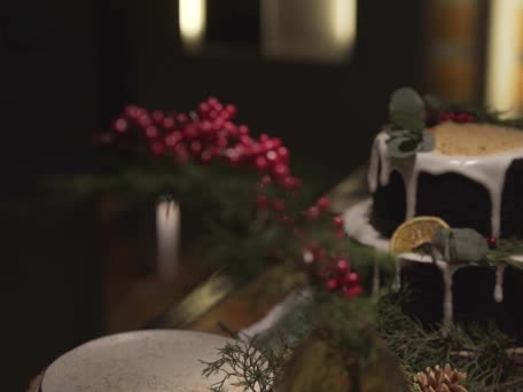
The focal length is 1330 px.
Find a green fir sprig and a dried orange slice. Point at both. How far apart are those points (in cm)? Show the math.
Green fir sprig: pixel (482, 114), depth ≈ 122.3 cm
Dried orange slice: pixel (415, 234), depth ≈ 110.4 cm
Offset across the image ≈ 12.6 cm
Depth offset = 122.3 − 110.4 = 11.9 cm
Total distance = √(offset across the image² + depth offset²) = √(12.6² + 11.9²) = 17.3 cm
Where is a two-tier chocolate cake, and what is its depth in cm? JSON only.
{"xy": [490, 208], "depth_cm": 111.7}
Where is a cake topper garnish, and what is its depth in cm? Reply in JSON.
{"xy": [407, 125], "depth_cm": 113.2}
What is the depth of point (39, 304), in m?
1.496
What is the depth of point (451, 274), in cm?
110.3
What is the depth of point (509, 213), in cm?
112.6
